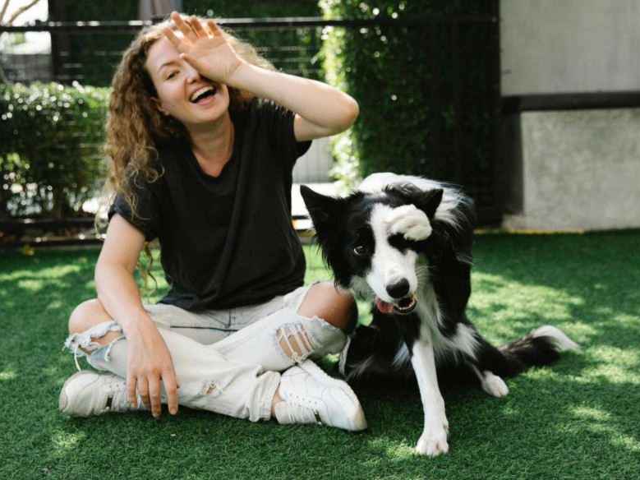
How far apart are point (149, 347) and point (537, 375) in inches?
57.9

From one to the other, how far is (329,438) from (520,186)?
3.98m

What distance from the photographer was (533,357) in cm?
260

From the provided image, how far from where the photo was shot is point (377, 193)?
2067 mm

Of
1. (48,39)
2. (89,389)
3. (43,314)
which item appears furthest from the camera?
(48,39)

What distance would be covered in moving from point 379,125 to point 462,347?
340 cm

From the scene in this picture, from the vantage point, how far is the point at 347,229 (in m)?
2.02

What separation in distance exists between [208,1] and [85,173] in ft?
16.0

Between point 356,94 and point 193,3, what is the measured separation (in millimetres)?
1590

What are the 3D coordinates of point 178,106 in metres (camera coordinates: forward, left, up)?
(2.37, 0.52, 0.49)

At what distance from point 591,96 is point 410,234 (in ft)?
13.5

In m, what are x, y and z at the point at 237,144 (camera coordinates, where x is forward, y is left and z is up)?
(2.56, 0.32, 0.38)

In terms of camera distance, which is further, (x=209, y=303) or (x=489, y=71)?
(x=489, y=71)

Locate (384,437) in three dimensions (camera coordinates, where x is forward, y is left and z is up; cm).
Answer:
(206, -20, -62)

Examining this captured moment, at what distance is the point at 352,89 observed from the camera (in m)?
5.40

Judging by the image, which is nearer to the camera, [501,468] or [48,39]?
[501,468]

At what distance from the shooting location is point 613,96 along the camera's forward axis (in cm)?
528

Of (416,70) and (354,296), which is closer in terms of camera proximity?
(354,296)

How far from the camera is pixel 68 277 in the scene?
4430 mm

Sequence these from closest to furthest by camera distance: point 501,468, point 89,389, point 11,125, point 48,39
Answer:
point 501,468 < point 89,389 < point 11,125 < point 48,39

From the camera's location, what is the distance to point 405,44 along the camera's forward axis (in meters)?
5.29

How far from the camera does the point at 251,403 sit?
2181 mm

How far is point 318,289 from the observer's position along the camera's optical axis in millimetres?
2342
